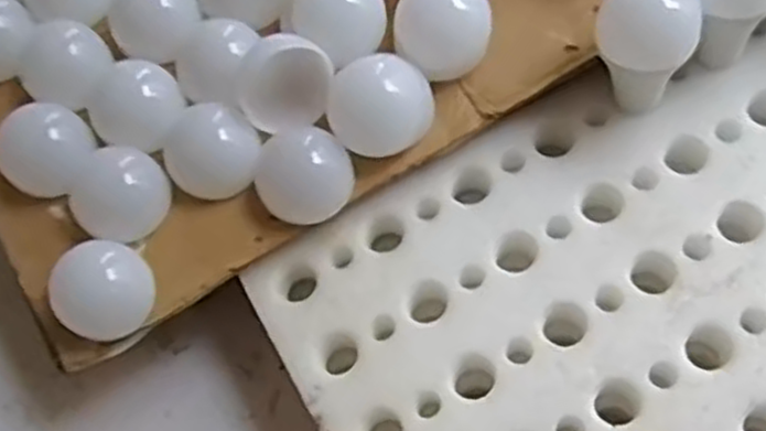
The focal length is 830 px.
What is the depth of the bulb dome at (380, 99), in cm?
56.4
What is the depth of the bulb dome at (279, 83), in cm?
55.9
